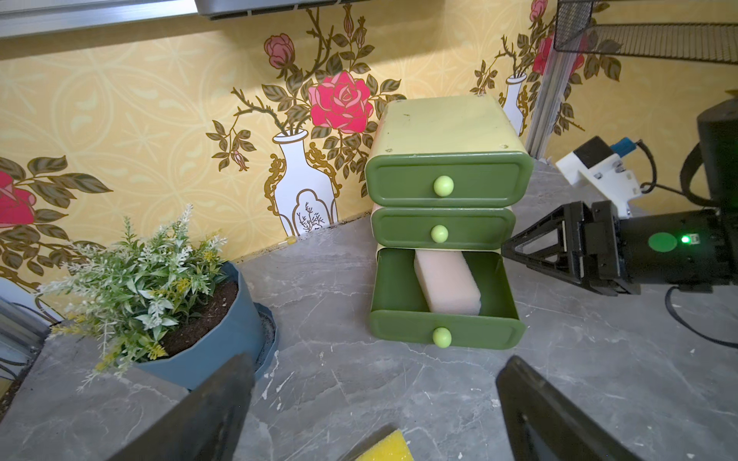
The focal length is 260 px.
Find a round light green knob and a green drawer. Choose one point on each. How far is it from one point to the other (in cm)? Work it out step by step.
Round light green knob: at (444, 183), depth: about 29.9 cm
Green drawer: at (480, 228), depth: about 32.8 cm
Offset in the image plane: about 7.3 cm
Depth offset = 32.8 - 29.9 = 2.9 cm
Straight-line distance = sqrt(offset in the image plane^2 + depth offset^2) = sqrt(7.3^2 + 2.9^2) = 7.9 cm
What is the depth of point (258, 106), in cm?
44.2
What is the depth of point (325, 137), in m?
0.515
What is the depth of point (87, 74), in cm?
34.0
